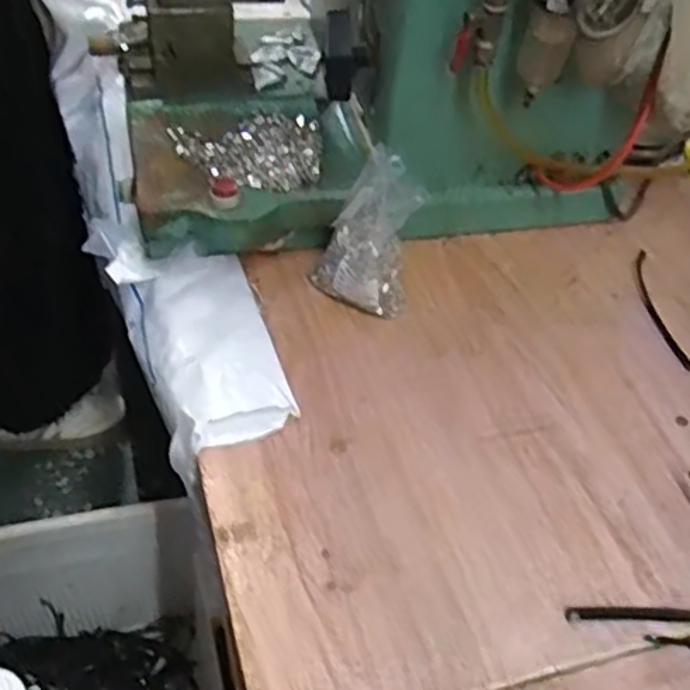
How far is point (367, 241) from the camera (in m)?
0.565
